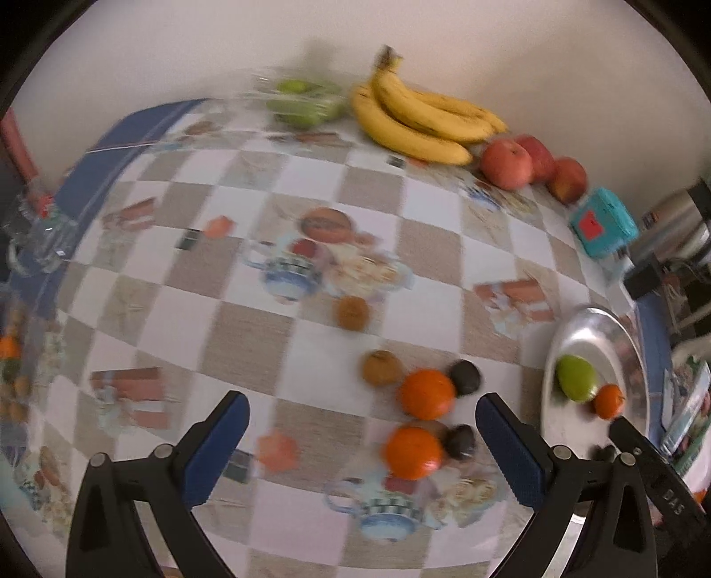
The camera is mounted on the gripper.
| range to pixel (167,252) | 8.3 inches. |
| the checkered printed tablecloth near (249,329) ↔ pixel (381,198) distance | 7.1 inches. |
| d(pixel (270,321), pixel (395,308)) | 3.9 inches. |
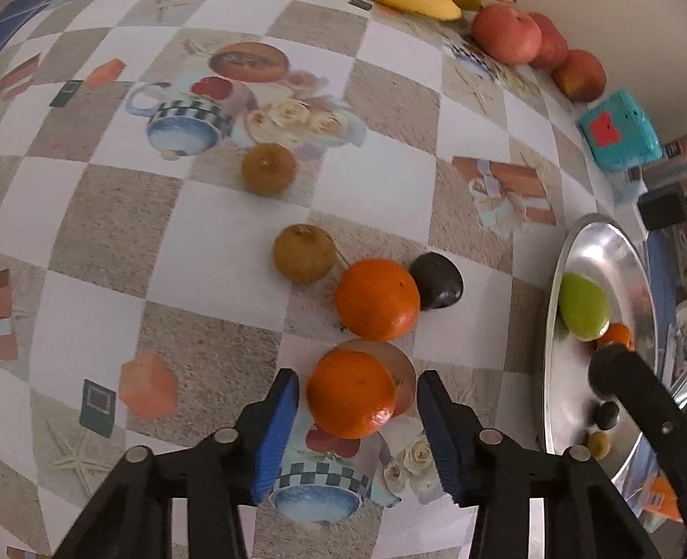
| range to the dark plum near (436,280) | 5.6 inches. |
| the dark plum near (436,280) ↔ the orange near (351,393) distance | 2.6 inches. |
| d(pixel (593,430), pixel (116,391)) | 13.8 inches. |
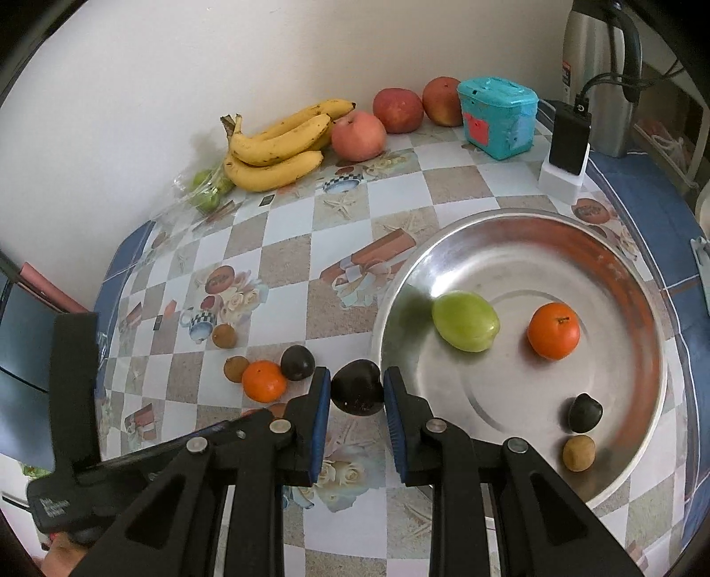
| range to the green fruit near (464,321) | 6.5 inches. |
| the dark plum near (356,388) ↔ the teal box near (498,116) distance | 11.6 inches. |
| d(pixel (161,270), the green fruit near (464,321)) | 18.0 inches. |
